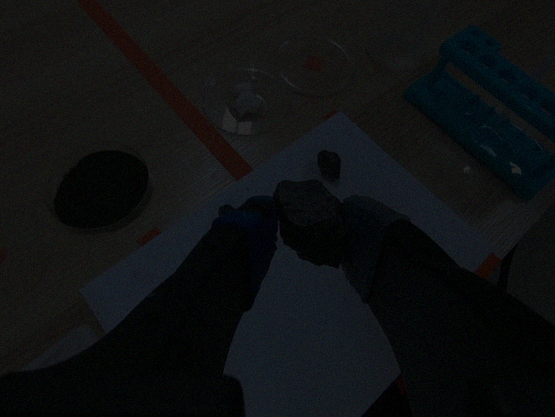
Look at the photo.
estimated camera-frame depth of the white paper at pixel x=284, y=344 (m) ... 0.268
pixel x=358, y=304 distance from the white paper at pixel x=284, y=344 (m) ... 0.069
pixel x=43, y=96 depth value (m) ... 0.359
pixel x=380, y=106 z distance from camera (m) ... 0.384
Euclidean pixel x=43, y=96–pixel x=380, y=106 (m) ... 0.353
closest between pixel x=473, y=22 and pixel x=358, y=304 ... pixel x=358, y=304
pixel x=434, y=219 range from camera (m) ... 0.326
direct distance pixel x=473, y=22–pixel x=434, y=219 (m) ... 0.308
